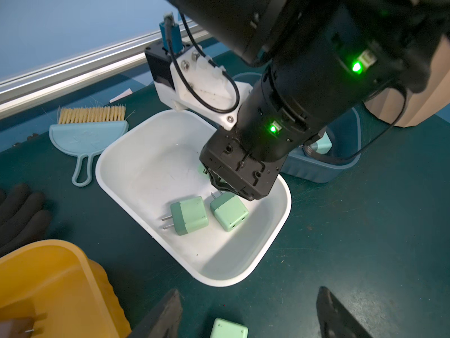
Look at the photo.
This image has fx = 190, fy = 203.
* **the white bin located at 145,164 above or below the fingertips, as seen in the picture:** above
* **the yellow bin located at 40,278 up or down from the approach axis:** down
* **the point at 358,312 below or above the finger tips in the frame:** below
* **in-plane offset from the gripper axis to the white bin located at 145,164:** left: 165 mm / down: 27 mm
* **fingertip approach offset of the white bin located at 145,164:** 219 mm
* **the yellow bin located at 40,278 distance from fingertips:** 277 mm
